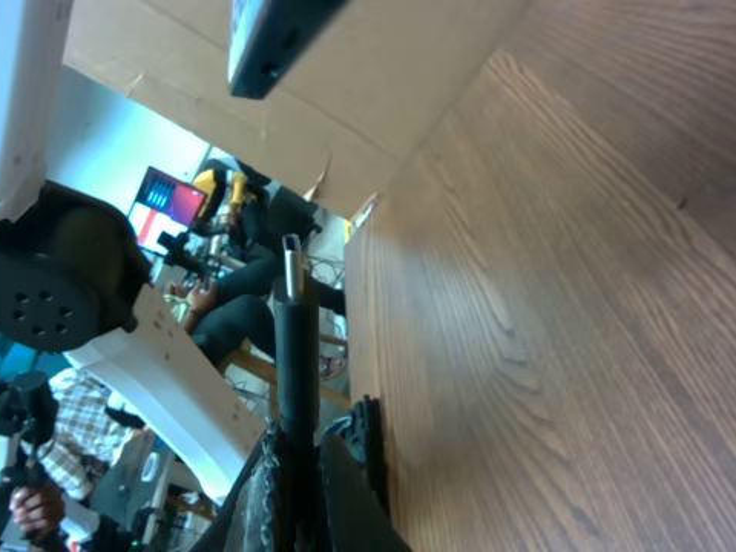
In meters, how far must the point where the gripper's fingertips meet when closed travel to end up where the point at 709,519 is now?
0.284

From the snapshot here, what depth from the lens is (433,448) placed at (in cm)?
48.0

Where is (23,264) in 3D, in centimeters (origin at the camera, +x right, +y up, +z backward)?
(-20.8, 0.7, -28.0)

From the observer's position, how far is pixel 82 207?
1.061 ft

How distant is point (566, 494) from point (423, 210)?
0.436 meters

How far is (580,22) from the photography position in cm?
59.6

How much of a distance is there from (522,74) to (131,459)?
1.864 meters

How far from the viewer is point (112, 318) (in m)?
0.324

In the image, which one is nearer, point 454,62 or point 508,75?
point 508,75

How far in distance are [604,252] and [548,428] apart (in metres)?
0.147

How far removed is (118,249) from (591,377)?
351 mm

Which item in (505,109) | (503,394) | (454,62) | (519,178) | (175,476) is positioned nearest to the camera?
(503,394)

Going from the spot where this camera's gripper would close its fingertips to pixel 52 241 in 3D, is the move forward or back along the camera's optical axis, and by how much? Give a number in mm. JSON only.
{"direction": "forward", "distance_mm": 200}

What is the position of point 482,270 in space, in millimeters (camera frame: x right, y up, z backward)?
(118, 6, -539)

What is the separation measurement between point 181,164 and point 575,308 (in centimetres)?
357.0

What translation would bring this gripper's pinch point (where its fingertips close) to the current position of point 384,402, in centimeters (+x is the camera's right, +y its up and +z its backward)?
(2.7, -11.1, -48.5)

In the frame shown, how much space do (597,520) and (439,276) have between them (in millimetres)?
320

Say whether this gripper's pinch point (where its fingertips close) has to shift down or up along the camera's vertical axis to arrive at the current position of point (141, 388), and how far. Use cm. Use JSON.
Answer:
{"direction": "down", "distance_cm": 5.3}

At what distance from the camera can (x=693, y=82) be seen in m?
0.421

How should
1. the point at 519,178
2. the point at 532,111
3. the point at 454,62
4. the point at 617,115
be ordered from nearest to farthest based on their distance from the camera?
1. the point at 617,115
2. the point at 519,178
3. the point at 532,111
4. the point at 454,62

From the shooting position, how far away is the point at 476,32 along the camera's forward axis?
742 mm

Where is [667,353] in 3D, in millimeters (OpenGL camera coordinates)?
(191, -50, -340)

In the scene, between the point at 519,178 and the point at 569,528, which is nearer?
the point at 569,528

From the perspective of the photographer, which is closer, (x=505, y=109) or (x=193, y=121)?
(x=505, y=109)

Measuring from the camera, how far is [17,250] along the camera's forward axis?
0.279 m

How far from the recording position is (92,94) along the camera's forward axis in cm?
325.0

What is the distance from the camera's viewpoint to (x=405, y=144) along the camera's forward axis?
81.9cm
